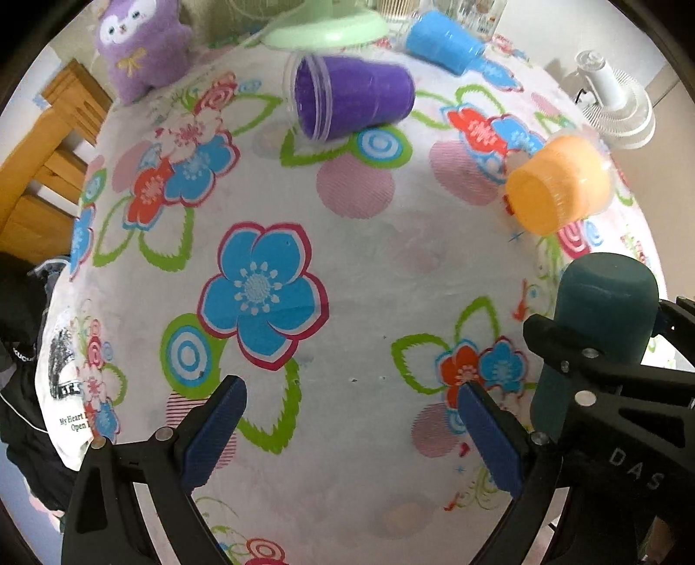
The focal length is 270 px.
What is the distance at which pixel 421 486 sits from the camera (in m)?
0.14

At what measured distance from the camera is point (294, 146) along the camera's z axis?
17.6cm

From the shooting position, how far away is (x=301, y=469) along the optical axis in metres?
0.14

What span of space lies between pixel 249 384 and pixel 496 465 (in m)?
0.14

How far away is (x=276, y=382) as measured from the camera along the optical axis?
0.15 m

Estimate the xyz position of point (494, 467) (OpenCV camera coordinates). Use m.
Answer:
(0.051, 0.058, 0.070)

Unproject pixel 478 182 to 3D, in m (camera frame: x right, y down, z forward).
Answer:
(0.099, -0.093, 0.174)

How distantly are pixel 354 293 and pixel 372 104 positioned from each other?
0.13m

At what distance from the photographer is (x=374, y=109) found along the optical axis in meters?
0.14

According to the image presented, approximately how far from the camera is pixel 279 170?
0.17 m

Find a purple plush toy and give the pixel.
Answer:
[139,47]

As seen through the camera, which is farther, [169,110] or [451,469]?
[169,110]

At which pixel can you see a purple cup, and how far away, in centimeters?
(352,95), 12.6 centimeters

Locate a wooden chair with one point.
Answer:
(39,173)

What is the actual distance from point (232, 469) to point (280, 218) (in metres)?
0.17

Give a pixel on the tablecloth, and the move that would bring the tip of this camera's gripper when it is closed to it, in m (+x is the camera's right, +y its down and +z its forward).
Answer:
(347, 304), offset (-0.001, -0.034, 0.028)

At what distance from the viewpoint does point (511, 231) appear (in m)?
0.17

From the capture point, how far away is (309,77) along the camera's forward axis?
0.432 feet

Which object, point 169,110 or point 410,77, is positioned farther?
point 169,110

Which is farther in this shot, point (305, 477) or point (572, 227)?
point (572, 227)

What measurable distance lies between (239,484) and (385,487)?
0.10m
